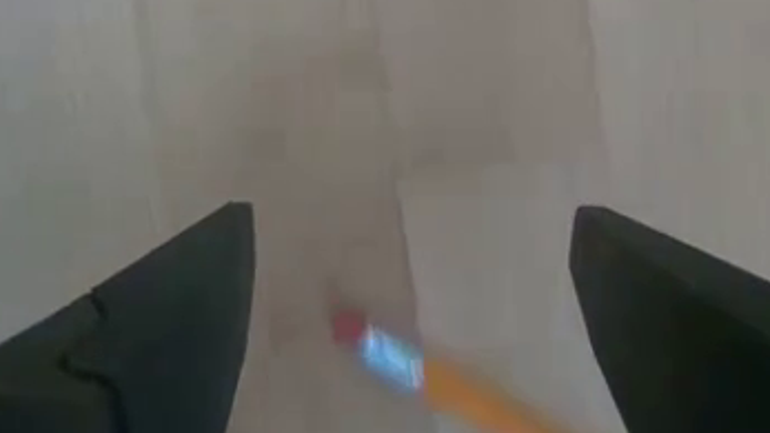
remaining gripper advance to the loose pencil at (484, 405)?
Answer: Approximately 29 mm.
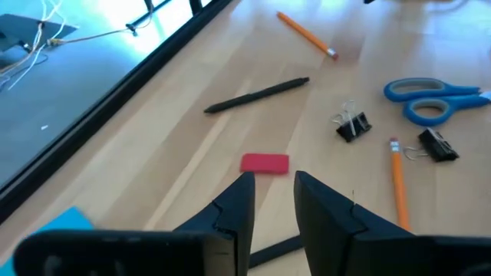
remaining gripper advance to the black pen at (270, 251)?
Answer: Approximately 59 mm.
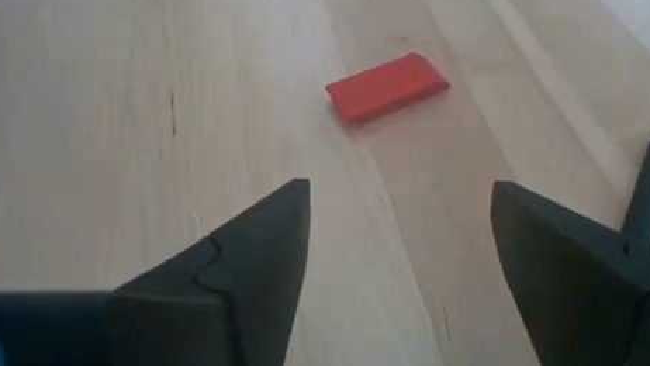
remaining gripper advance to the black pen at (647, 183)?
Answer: Approximately 50 mm.
